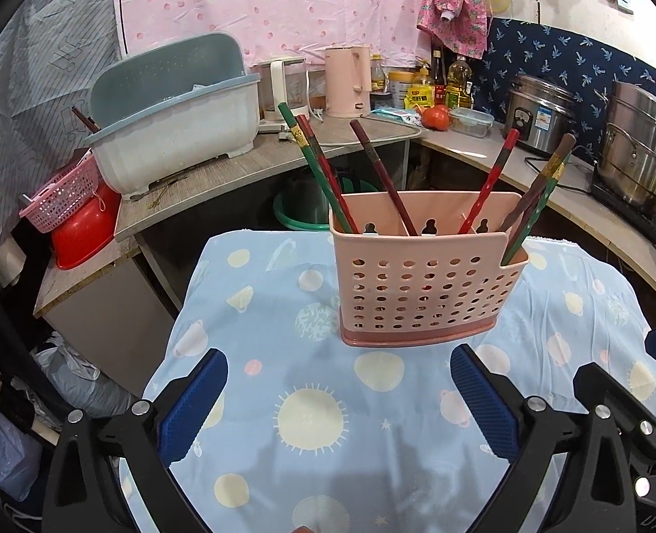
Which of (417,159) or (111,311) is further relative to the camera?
(417,159)

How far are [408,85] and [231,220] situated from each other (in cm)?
80.6

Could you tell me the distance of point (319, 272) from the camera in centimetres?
34.4

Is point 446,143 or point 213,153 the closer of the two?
point 213,153

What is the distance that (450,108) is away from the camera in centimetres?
86.8

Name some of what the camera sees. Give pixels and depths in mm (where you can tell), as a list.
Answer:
- blue patterned cloth (317, 415): 227 mm
- rice cooker (541, 112): 548 mm
- steel pot (640, 156)
- pink perforated utensil holder (428, 286): 220 mm
- dish-drainer tub (175, 116): 420 mm
- tomato (437, 117): 741 mm

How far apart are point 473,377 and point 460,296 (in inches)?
6.24

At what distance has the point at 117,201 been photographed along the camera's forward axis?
1.753 ft

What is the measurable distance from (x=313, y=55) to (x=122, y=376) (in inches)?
47.11

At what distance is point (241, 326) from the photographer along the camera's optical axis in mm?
304

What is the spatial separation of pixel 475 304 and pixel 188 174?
0.589 meters

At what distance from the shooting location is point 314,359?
0.893ft

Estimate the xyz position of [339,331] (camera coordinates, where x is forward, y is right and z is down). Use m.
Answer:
(0.300, 0.013, 0.072)

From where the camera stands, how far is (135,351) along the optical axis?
0.600m

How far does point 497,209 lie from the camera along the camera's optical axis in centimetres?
23.2

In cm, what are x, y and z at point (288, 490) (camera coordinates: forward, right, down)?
(17.6, -3.5, 19.1)

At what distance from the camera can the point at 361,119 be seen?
76.4 cm
